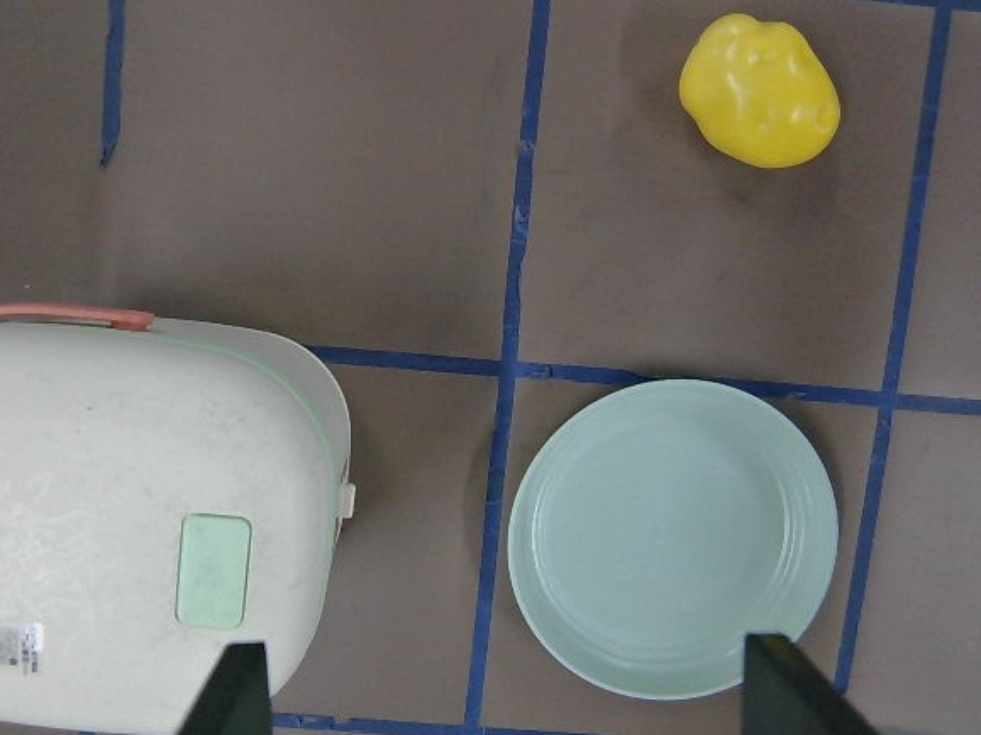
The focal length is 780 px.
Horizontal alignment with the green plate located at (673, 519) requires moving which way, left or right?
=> Right.
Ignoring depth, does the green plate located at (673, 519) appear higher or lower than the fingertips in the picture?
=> Higher.
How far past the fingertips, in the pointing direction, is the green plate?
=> 0.324 m.
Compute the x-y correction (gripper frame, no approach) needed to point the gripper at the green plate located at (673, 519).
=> Right by 0.131 m, down by 0.065 m.
